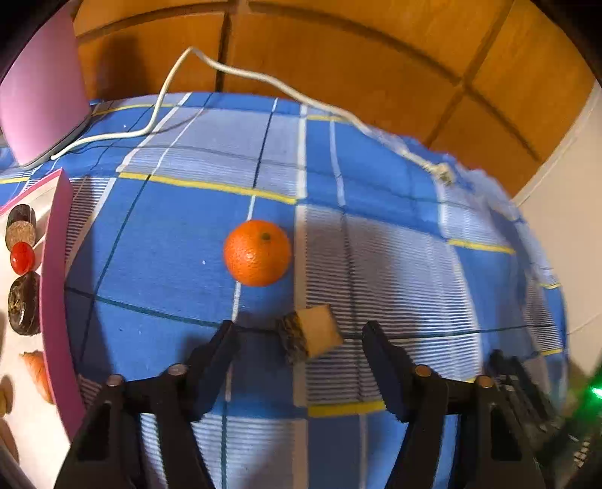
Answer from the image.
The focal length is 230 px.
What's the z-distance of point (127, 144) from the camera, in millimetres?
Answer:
174 millimetres or so.
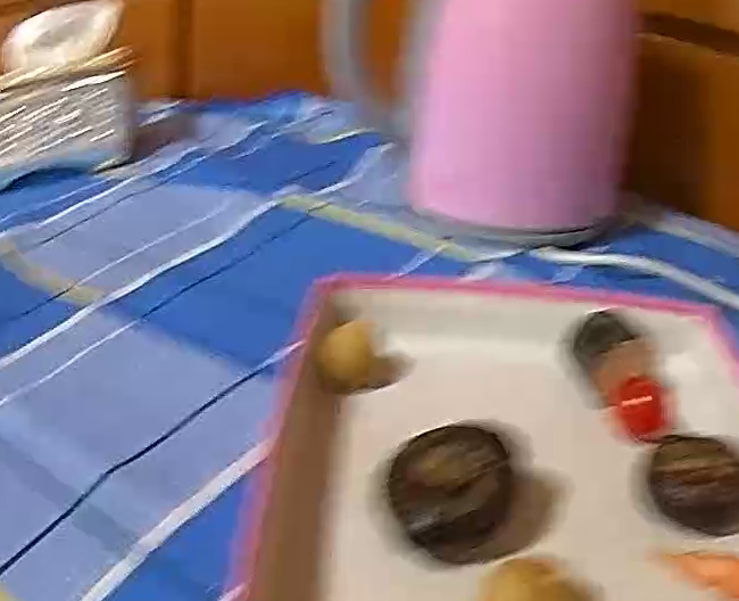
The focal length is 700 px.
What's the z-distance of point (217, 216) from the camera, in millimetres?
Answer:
490 millimetres or so.
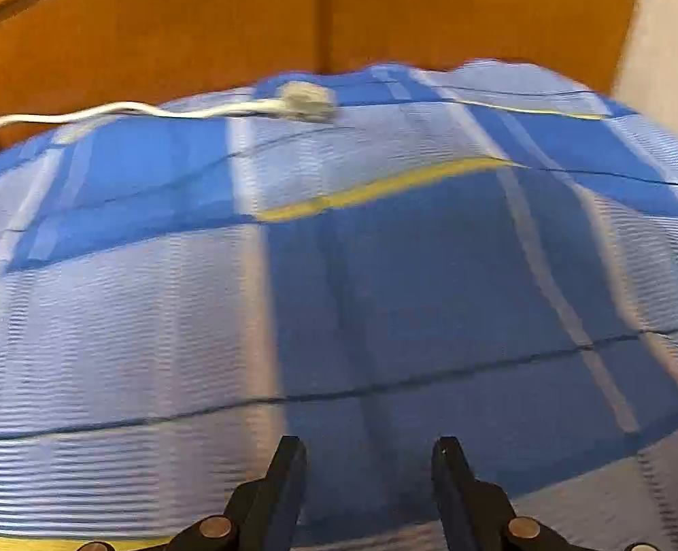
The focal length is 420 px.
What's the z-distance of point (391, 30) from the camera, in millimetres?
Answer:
376 millimetres or so.
